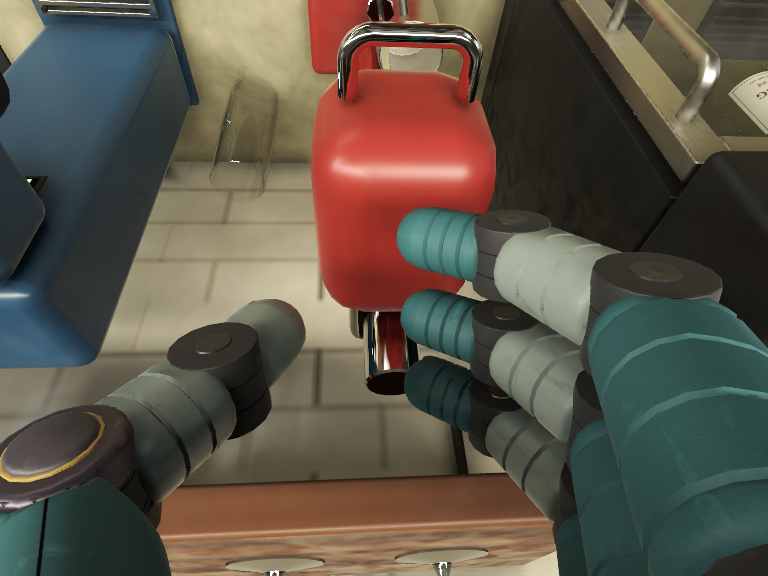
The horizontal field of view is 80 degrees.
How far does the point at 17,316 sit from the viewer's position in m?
0.348

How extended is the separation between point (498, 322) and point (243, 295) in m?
0.513

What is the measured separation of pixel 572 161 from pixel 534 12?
0.683 ft

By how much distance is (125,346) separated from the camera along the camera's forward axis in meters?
0.568

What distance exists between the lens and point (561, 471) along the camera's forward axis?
153 millimetres

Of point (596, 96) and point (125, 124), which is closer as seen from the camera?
point (596, 96)

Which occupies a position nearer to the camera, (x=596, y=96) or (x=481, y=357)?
(x=481, y=357)

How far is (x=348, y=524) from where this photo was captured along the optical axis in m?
0.261

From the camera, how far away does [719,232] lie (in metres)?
0.260

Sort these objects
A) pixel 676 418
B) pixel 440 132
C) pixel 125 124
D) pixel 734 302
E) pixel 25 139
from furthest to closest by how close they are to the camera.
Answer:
pixel 125 124
pixel 25 139
pixel 734 302
pixel 440 132
pixel 676 418

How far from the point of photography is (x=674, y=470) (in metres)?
0.066

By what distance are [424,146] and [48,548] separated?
0.192 metres

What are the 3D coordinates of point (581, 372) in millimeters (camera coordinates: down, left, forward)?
(25, -59, 138)

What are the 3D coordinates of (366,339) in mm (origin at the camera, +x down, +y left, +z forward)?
(37, 12, 327)

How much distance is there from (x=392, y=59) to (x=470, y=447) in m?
0.474

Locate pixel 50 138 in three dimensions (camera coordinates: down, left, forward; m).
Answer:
(-0.144, 0.321, 0.441)

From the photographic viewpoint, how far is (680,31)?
0.317m

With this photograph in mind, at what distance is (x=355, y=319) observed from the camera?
1.125ft

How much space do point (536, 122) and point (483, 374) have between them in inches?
16.54

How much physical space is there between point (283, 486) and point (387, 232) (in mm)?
162

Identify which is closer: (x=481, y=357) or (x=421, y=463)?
(x=481, y=357)

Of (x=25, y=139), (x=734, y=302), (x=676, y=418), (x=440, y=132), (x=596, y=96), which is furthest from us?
(x=25, y=139)

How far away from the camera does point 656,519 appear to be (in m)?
0.066
